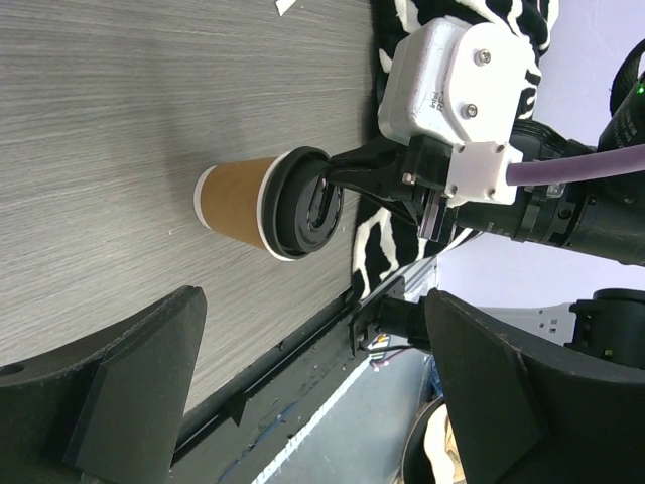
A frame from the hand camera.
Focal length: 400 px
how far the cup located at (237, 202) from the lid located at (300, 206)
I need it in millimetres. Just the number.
54
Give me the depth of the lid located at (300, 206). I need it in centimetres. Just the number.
28.2
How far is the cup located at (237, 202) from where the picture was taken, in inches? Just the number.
11.9
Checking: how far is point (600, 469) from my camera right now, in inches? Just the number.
2.4
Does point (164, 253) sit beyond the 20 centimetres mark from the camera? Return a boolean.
True
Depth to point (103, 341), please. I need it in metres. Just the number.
0.089
